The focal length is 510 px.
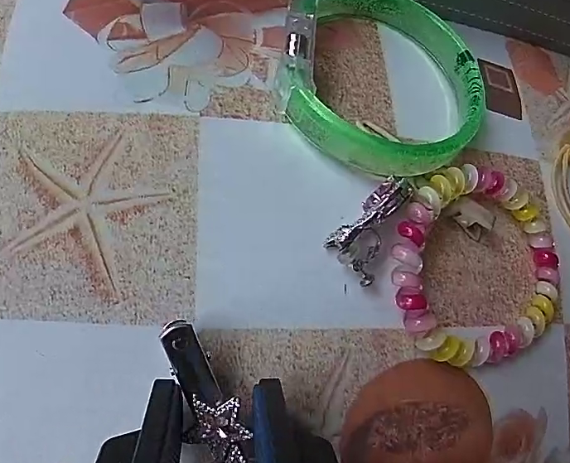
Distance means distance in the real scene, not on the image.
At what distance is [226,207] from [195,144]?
2.2 centimetres

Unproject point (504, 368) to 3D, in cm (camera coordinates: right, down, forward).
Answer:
(7.4, 4.4, 15.4)

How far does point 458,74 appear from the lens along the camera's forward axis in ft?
0.564

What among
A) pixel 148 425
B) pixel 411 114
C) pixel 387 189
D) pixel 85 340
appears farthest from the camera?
pixel 411 114

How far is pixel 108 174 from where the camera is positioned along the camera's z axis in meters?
0.139

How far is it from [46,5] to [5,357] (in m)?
0.118

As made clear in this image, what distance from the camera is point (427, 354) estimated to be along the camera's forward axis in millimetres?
148

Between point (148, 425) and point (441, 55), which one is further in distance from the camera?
point (441, 55)

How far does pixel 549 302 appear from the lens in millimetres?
156

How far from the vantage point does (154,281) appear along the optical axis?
5.25 inches

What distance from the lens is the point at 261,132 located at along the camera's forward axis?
0.155 meters

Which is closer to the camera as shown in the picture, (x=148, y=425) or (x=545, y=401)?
(x=148, y=425)

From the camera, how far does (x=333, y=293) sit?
146 mm

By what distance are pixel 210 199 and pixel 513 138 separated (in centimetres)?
12.1

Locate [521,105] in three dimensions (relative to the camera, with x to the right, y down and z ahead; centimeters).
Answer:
(9.9, -5.3, 19.2)

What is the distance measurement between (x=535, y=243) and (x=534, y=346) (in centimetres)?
3.6

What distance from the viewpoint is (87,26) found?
0.152 meters

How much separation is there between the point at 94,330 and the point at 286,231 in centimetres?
6.0

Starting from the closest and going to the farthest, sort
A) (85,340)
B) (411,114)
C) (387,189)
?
(85,340)
(387,189)
(411,114)

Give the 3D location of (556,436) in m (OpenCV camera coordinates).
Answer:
(0.098, 0.070, 0.152)

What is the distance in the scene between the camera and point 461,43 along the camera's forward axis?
167 mm

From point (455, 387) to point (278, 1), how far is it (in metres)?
0.144

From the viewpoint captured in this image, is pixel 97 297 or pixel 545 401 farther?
pixel 545 401
